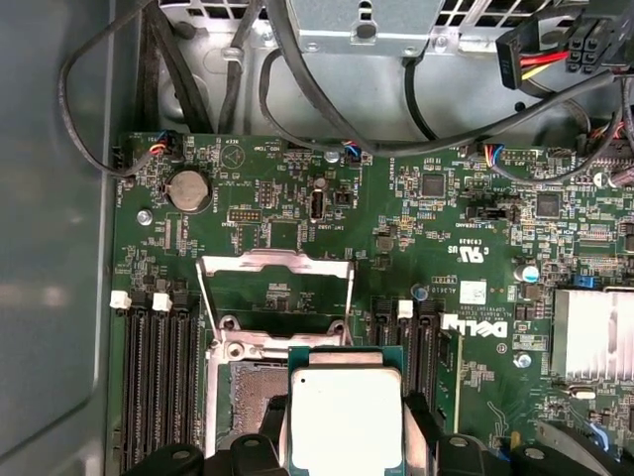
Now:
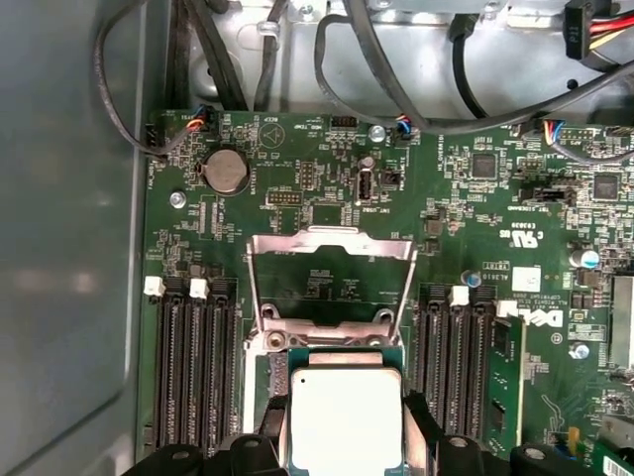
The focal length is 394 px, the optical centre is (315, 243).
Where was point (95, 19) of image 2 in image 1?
[59, 54]
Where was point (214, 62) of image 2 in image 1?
[180, 87]
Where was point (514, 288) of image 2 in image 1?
[462, 300]
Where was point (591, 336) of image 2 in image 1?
[534, 346]
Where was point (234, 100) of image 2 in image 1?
[199, 122]
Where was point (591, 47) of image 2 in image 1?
[524, 77]
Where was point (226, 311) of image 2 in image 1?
[189, 323]
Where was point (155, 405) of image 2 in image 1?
[123, 410]
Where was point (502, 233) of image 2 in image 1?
[450, 249]
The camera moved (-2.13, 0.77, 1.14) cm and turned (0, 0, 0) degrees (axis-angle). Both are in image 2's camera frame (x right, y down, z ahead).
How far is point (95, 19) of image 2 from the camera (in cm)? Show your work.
Match in image 1: (59, 54)
Lens distortion: small
Corrected for the turn = (59, 54) rotated by (0, 0, 0) degrees = (59, 54)
Parallax in x = 59 - 95 = -36 px
Pixels from centre = 59 - 315 = -256 px
Depth = (focal length · move right - pixels from centre · move ahead) / parallax = (394 · (-2.13) - (-256) · 1.14) / (-36) = (-839.22 - (-291.84)) / (-36) = -547.38 / (-36) = 15.2 cm
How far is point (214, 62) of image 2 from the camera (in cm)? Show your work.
Match in image 1: (180, 87)
Lens distortion: small
Corrected for the turn = (180, 87) rotated by (0, 0, 0) degrees = (180, 87)
Parallax in x = 180 - 214 = -34 px
Pixels from centre = 180 - 315 = -135 px
Depth = (focal length · move right - pixels from centre · move ahead) / parallax = (394 · (-2.13) - (-135) · 1.14) / (-34) = (-839.22 - (-153.9)) / (-34) = -685.32 / (-34) = 20.2 cm
